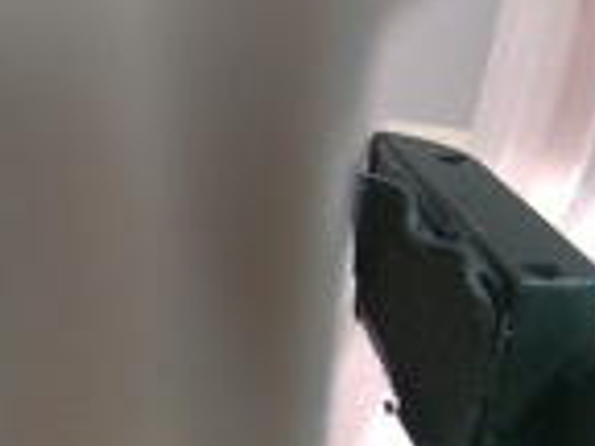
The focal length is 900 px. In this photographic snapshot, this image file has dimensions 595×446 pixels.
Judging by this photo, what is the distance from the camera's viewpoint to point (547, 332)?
8.4 centimetres

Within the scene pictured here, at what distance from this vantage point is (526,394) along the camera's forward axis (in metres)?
0.086

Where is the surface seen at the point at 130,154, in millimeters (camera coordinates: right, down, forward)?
(-11, -5, 60)

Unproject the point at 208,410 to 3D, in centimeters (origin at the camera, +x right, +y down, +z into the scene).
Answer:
(-0.7, 1.5, 7.0)

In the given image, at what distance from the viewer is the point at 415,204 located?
104 mm

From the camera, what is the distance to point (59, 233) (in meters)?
0.063

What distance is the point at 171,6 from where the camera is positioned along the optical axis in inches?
2.22

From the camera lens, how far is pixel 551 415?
8.7 centimetres

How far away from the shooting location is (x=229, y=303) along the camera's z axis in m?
0.065

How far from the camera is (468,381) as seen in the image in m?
0.088

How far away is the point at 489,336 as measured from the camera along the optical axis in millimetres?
84

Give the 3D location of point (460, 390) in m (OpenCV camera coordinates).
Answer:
(0.015, 0.016, 0.090)
